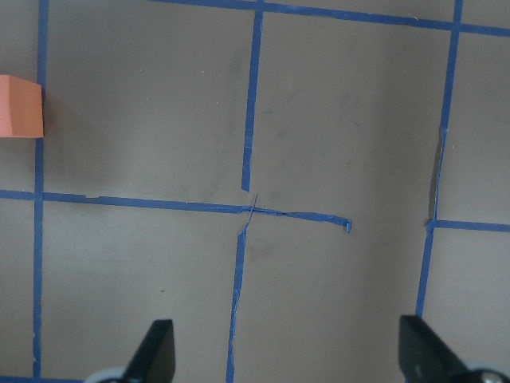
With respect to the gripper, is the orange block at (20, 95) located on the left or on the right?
Left.
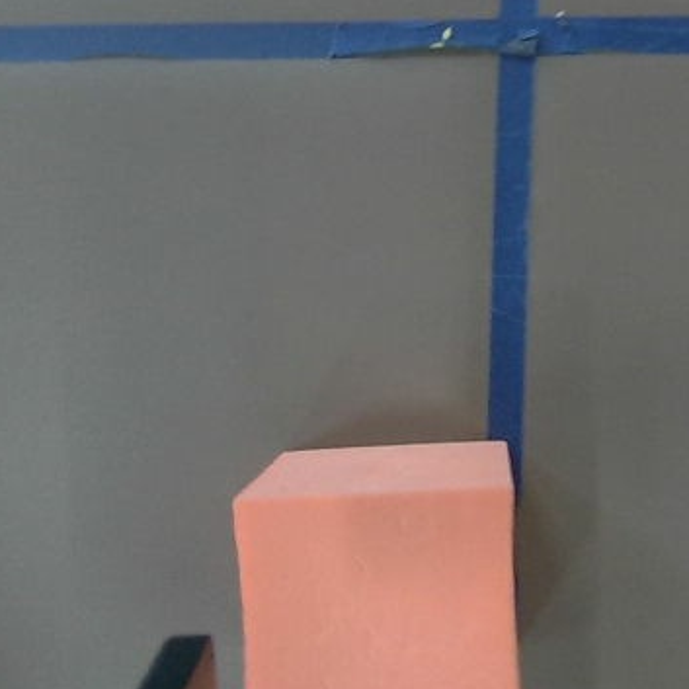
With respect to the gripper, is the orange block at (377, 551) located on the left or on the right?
Left.
